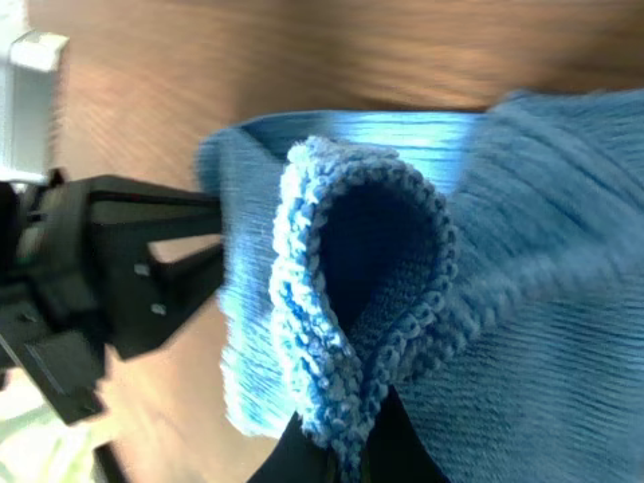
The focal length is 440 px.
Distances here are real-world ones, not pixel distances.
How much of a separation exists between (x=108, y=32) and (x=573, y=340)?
1.313 ft

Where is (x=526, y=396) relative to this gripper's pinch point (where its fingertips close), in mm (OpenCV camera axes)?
(51, 8, 21)

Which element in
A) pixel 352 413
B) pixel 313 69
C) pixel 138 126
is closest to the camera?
pixel 352 413

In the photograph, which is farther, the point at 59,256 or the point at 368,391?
the point at 59,256

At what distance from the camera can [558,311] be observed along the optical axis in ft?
0.359

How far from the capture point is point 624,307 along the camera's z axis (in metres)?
0.100

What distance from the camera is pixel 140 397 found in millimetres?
423

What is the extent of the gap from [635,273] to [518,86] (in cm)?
5.7

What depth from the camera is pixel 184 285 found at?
0.654 ft

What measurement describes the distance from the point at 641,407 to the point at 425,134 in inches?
3.77

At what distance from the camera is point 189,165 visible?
27.8 centimetres

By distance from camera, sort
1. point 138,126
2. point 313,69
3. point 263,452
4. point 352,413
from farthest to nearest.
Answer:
1. point 138,126
2. point 263,452
3. point 313,69
4. point 352,413

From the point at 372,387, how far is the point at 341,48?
0.448 ft

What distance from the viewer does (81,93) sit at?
44.0cm

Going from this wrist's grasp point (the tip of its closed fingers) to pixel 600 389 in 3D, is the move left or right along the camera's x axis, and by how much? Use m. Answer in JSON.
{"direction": "right", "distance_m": 0.066}

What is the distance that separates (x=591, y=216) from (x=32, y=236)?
0.177 meters

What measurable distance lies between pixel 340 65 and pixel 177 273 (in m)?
0.115

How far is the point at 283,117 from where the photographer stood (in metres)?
0.186

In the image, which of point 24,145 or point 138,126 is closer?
point 24,145

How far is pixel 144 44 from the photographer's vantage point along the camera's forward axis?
30.9 centimetres

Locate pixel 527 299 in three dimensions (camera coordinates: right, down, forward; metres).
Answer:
(0.053, 0.015, 0.110)

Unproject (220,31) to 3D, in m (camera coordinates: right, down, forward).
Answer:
(-0.053, -0.111, 0.231)

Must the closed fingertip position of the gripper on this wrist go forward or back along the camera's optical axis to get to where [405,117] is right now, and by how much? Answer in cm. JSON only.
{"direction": "forward", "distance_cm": 5.2}

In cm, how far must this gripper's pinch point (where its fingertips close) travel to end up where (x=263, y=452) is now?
18.8

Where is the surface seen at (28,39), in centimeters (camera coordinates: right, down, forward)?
(-8.4, -5.8, 12.8)

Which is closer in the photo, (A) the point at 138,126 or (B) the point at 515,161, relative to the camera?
(B) the point at 515,161

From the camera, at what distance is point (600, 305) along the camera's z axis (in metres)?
0.103
